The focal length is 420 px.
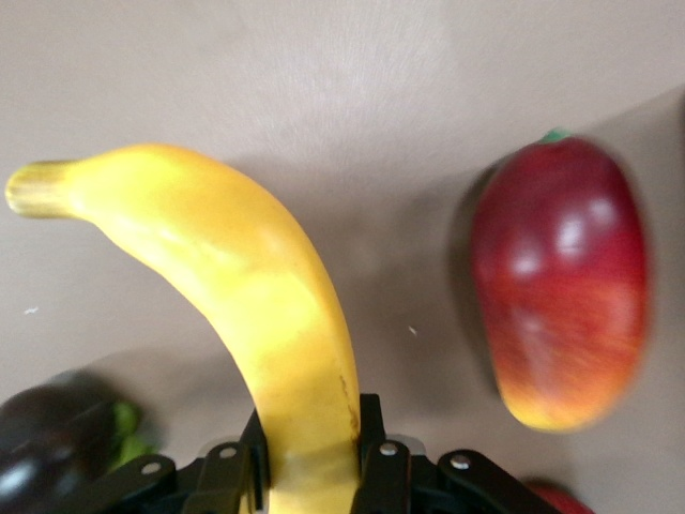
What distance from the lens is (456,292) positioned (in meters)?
0.20

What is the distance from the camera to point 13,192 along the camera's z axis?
0.12 metres

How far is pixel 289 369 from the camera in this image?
0.403 ft

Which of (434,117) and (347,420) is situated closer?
(347,420)

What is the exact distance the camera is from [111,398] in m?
0.21

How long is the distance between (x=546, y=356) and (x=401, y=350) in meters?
0.07

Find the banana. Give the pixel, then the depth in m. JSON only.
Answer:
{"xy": [246, 278], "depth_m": 0.114}

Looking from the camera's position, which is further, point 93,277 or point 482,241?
point 93,277

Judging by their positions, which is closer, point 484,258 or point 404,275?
point 484,258

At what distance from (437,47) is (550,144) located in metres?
0.06

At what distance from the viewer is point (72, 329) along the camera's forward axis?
202 mm

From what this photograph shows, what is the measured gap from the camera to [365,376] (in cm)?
20.9

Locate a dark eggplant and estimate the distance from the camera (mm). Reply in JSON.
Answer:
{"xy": [47, 455], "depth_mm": 169}

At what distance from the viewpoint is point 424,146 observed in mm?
179

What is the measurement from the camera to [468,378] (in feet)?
0.69

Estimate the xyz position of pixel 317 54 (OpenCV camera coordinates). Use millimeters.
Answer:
(-12, -85, 169)

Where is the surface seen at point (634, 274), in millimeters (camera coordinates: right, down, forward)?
(97, 4, 139)

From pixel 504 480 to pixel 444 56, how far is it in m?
0.15
